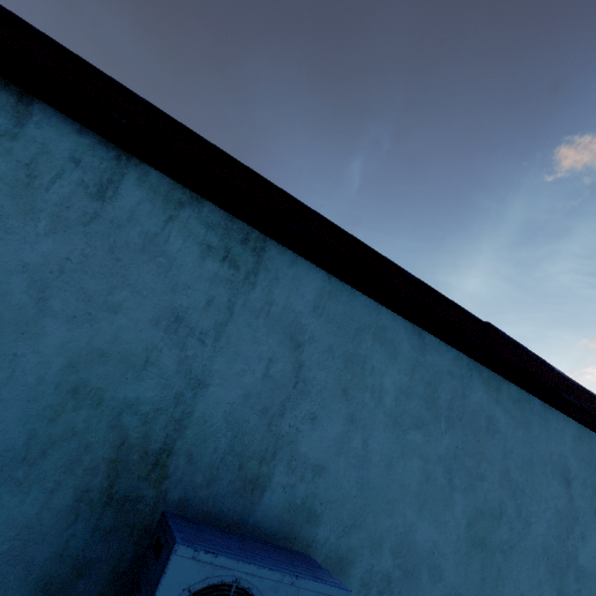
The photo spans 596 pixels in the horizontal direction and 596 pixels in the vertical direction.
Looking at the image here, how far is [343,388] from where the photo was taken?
212 centimetres

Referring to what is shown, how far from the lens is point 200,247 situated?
1.92 meters

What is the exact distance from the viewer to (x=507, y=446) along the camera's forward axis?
262 cm

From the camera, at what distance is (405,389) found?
2.33 meters

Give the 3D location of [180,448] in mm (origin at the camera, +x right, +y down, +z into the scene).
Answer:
(-548, 708, 1654)

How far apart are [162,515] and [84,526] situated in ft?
1.00

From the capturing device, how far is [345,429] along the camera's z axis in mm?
2070

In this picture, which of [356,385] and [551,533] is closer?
[356,385]

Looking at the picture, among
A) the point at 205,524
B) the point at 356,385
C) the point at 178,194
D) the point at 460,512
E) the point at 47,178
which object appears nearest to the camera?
the point at 205,524

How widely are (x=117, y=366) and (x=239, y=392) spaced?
1.94 ft

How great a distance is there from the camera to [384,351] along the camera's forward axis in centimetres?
231

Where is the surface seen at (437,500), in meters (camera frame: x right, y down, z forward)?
(0.86, 1.27, 2.25)

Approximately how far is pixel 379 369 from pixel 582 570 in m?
2.30

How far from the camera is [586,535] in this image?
9.18 feet

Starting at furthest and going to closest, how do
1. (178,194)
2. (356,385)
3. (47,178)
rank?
(356,385)
(178,194)
(47,178)

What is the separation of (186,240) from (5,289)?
80 cm

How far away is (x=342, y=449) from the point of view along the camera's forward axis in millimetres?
2030

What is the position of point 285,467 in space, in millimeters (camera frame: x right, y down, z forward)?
(-65, 886, 1860)

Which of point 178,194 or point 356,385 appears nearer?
point 178,194

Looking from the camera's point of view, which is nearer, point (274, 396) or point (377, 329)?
point (274, 396)

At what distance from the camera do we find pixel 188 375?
1.75m

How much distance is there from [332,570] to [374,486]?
482 mm

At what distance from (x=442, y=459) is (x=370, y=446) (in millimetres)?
577
